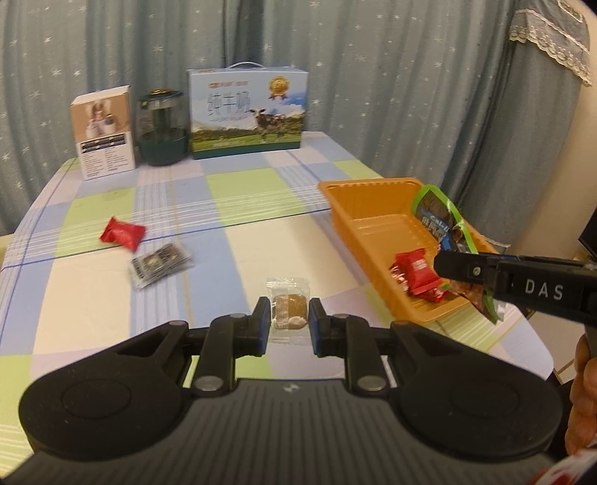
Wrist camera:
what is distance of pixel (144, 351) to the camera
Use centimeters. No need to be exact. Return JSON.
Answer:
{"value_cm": 8}
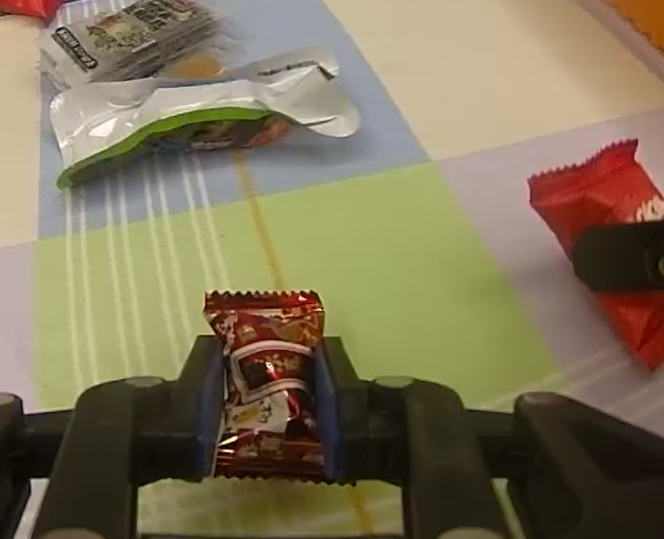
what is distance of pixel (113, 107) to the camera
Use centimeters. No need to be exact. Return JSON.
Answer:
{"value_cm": 24}
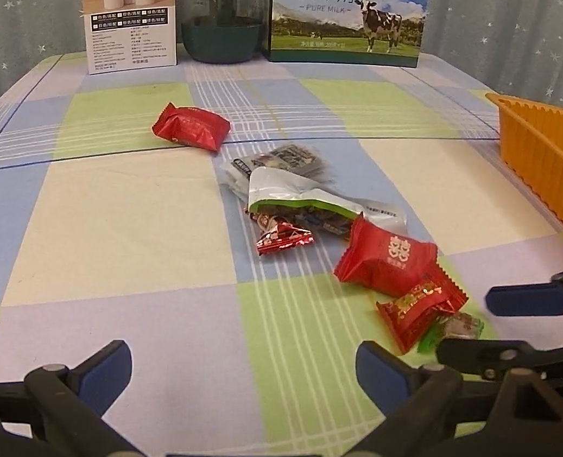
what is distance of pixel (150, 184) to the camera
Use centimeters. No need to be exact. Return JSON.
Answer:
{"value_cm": 31}
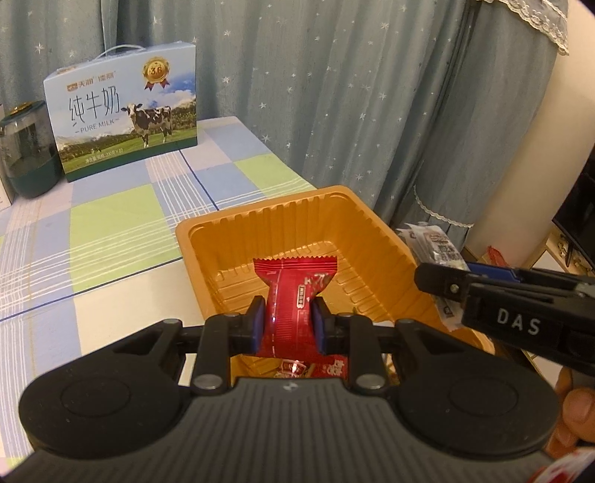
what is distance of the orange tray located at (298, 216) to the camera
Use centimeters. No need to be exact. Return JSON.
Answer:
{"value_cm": 32}
